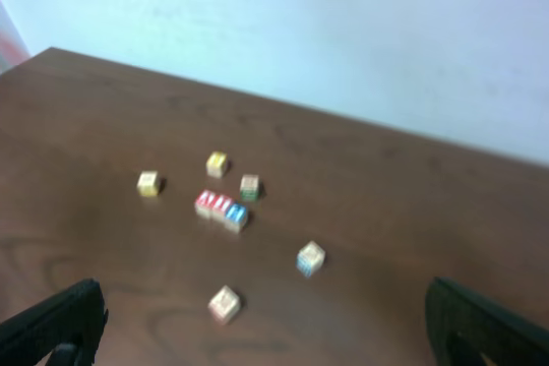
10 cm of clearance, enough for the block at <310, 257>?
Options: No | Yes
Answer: Yes
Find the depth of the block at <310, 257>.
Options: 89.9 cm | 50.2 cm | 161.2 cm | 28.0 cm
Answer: 50.2 cm
